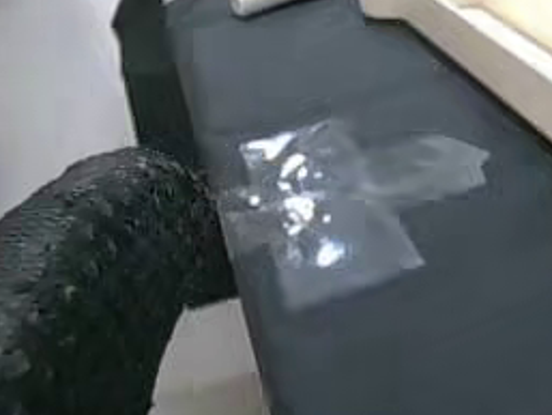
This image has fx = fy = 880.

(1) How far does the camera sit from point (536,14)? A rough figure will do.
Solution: I'd estimate 19 in.
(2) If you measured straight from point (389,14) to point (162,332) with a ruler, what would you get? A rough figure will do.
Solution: I get 20 in.
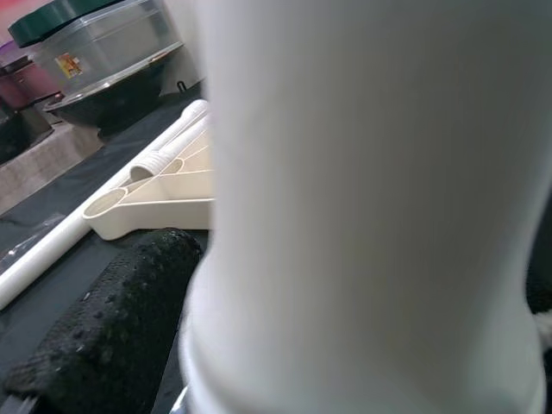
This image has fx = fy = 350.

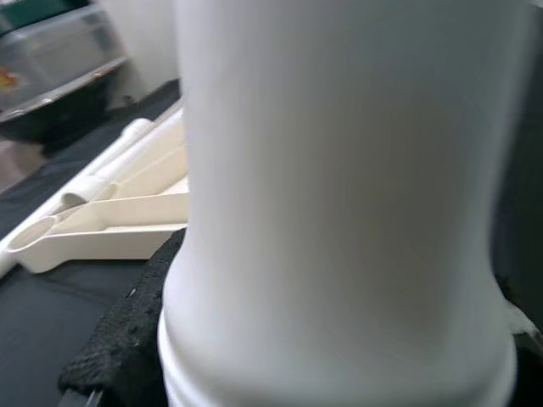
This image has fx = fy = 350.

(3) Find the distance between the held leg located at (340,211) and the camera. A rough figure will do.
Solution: Depth: 4 in.
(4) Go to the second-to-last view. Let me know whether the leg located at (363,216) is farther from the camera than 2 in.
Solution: yep
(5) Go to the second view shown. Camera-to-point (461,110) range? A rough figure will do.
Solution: It's 3 in away.
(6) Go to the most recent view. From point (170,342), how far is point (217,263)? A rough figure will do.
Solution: Somewhere around 1 in.
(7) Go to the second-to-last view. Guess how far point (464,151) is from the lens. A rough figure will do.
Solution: It's roughly 3 in from the lens.
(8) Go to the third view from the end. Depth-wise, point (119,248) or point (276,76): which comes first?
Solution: Point (119,248) is nearer.
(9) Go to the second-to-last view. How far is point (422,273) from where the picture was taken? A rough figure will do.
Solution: The depth is 3 in.
